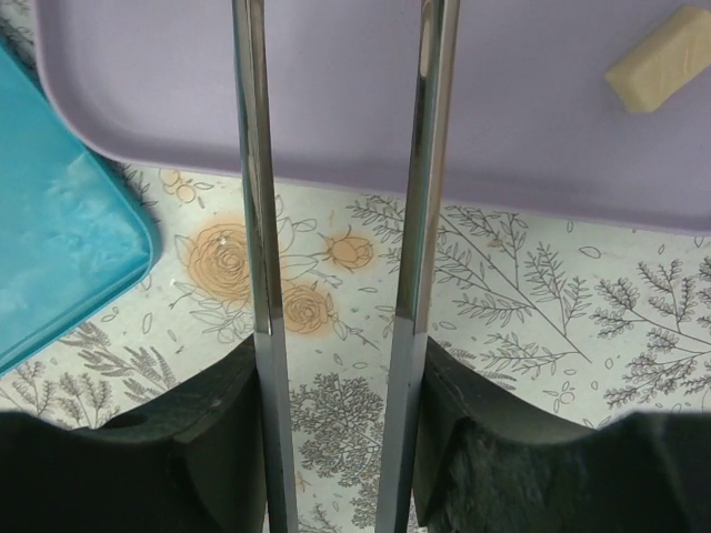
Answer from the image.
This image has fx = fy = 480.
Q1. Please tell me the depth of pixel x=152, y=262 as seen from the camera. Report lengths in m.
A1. Around 0.214 meters.

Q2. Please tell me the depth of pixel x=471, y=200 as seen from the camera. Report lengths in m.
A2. Around 0.205 meters.

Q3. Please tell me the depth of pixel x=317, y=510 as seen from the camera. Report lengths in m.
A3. Around 0.299 meters.

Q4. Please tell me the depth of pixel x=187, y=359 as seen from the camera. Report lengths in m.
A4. Around 0.248 meters.

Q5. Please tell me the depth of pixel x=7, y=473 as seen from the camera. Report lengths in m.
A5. Around 0.031 meters.

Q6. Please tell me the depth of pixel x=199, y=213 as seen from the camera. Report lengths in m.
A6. Around 0.215 meters.

